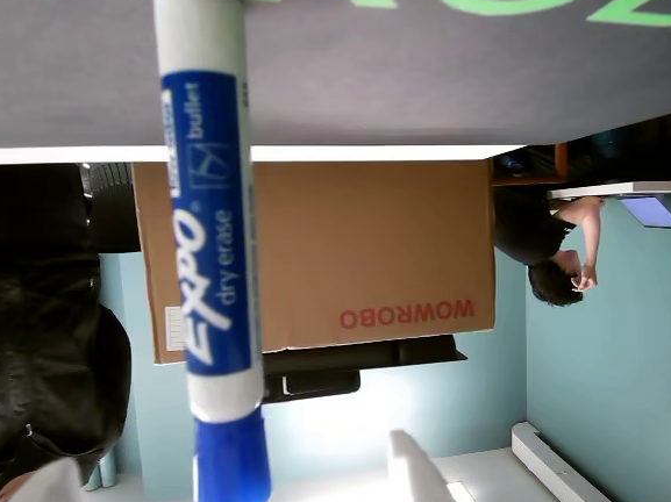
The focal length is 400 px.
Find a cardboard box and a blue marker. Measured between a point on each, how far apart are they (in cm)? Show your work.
Cardboard box: pixel (375, 251), depth ~ 46.9 cm
Blue marker: pixel (199, 26), depth ~ 8.0 cm
Gap across the image ~ 6.0 cm
Depth gap = 46.9 - 8.0 = 38.9 cm
Distance = sqrt(gap across the image**2 + depth gap**2) = sqrt(6.0**2 + 38.9**2) = 39.4 cm
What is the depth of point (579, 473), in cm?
262.0
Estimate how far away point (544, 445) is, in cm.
287.9
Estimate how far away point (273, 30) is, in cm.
10.1
